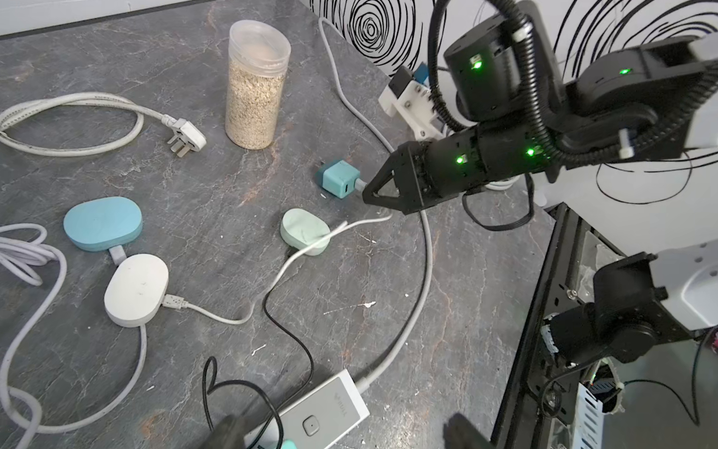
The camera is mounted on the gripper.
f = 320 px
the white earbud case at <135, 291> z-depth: 259 mm
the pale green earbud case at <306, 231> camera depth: 362 mm
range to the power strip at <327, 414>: 265 mm
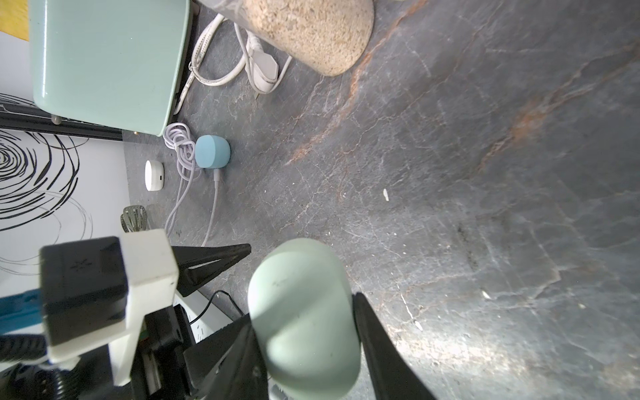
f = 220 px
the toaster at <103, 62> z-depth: 326 mm
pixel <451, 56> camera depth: 175 mm
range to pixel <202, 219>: 387 mm
